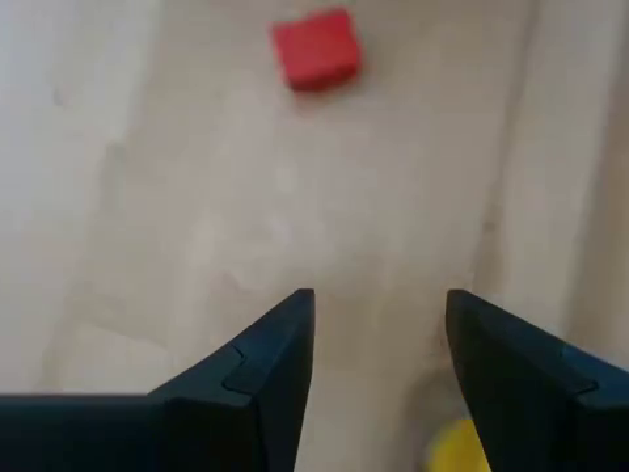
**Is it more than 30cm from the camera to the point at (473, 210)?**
nope

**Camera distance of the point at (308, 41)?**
20cm

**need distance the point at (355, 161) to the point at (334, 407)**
12cm

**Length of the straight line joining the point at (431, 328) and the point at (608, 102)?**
15cm

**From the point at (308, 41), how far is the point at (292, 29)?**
1cm

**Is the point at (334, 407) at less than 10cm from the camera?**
nope

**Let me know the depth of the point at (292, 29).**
20cm

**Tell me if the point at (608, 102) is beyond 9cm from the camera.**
yep

